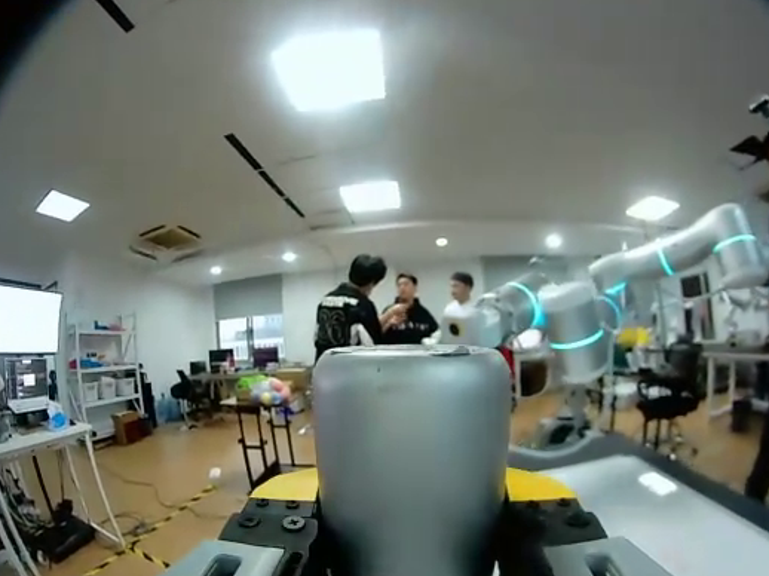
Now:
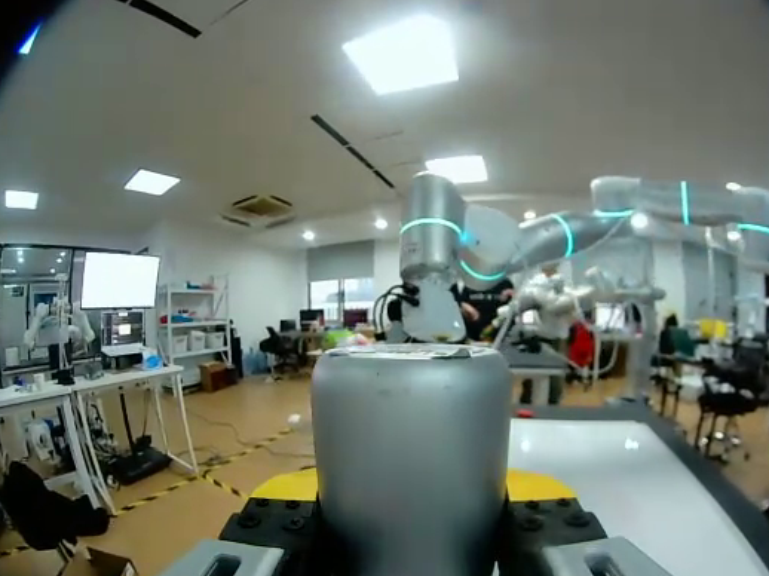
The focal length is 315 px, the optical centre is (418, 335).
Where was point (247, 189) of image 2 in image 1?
[155, 218]
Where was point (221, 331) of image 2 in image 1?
[132, 377]
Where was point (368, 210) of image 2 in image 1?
[277, 241]
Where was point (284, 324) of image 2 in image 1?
[194, 366]
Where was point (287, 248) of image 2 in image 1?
[194, 284]
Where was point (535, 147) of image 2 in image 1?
[453, 171]
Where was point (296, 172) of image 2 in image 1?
[205, 200]
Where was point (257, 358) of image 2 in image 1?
[169, 405]
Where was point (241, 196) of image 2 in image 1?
[148, 226]
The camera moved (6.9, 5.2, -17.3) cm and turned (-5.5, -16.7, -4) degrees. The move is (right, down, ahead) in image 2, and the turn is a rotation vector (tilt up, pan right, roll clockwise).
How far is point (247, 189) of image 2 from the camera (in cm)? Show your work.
Match in image 1: (155, 218)
Lens distortion: too large to triangulate
Estimated depth ≈ 307.9 cm
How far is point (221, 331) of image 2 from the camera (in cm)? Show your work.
Match in image 1: (132, 377)
Lens distortion: too large to triangulate
Estimated depth ≈ 425.8 cm
